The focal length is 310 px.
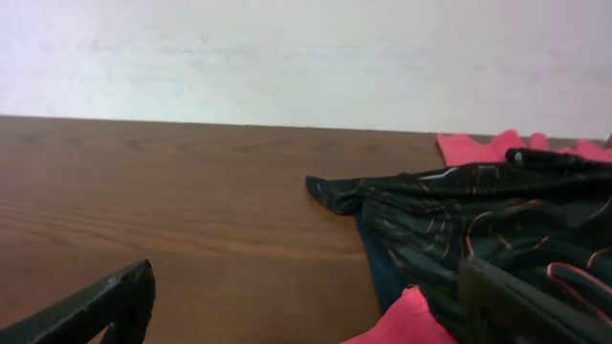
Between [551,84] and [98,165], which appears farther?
[551,84]

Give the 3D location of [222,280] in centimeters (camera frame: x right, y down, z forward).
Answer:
(-7.7, 10.5, 29.5)

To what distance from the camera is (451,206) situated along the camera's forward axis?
373 millimetres

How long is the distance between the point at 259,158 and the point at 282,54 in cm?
18.7

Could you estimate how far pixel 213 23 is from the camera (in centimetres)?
51.6

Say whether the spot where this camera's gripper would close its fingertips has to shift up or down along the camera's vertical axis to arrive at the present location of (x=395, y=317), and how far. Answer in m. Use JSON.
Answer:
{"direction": "down", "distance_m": 0.088}

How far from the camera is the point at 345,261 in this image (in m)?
0.318

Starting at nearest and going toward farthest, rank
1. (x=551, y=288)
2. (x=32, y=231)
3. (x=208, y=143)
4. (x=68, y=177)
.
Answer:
(x=551, y=288), (x=32, y=231), (x=68, y=177), (x=208, y=143)

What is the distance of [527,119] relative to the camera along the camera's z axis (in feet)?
1.880

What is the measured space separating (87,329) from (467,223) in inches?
14.56

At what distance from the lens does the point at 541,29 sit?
496 mm

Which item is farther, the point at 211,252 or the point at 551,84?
the point at 551,84

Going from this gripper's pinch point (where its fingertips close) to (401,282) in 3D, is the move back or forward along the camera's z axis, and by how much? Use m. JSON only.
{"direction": "forward", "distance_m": 0.195}

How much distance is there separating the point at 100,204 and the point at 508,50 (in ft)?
2.162

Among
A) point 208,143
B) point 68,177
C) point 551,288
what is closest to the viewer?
point 551,288

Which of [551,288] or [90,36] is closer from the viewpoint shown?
[551,288]

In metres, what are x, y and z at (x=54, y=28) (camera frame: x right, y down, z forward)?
(-0.442, -0.253, 0.545)

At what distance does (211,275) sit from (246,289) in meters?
0.039

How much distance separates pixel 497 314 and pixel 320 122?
53.6cm

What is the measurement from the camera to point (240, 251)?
0.327 metres

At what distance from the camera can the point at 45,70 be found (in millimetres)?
586

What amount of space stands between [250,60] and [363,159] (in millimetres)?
262

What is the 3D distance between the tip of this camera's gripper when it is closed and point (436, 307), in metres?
0.222

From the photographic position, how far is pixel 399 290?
0.284 m

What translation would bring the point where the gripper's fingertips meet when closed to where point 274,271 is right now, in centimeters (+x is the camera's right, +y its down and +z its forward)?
(-2.8, 6.5, 21.0)

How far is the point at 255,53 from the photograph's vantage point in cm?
53.7

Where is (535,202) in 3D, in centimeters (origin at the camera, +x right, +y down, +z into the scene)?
(28.1, 3.8, 37.2)
